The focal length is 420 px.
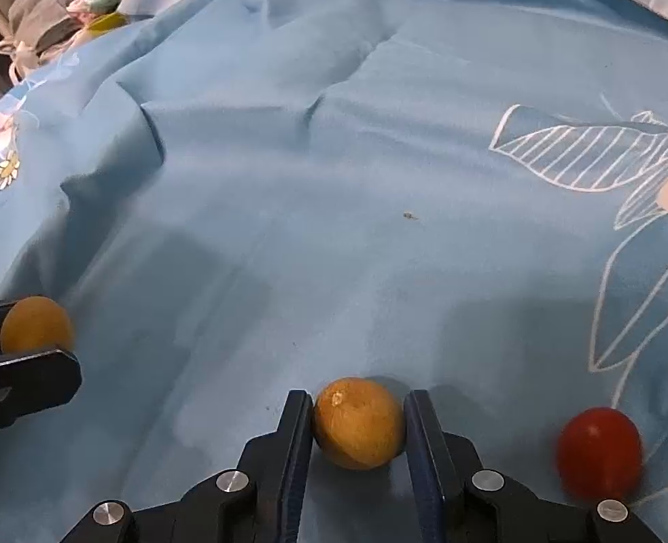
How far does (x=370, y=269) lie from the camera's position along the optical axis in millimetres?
163

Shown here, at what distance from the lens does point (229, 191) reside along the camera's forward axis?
200 millimetres

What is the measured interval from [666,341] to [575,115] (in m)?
0.144

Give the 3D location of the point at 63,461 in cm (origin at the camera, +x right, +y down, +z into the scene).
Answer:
(-11.0, 7.4, 13.0)

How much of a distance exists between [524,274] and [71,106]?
1.189ft

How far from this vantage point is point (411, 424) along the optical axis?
102 mm

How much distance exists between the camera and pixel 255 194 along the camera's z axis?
7.74 inches

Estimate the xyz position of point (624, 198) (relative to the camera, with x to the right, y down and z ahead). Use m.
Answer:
(0.123, -0.033, 0.145)

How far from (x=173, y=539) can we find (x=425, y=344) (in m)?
0.104

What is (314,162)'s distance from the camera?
196 millimetres

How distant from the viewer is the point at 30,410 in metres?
0.090

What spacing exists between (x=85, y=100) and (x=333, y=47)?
223 mm

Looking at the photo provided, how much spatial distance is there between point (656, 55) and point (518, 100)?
20.3 centimetres

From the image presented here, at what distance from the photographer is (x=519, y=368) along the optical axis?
130mm

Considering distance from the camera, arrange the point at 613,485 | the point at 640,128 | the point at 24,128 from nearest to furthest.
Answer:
the point at 613,485 < the point at 640,128 < the point at 24,128

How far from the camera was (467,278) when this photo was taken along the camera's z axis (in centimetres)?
15.4

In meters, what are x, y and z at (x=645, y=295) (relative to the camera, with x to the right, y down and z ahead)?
(0.112, 0.007, 0.120)

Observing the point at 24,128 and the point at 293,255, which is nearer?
the point at 293,255

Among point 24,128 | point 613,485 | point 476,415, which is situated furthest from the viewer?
point 24,128

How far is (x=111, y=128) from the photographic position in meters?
0.207

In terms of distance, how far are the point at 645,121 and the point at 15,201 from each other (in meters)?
0.420

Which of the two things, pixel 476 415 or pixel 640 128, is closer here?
pixel 476 415

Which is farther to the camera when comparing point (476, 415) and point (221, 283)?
point (221, 283)
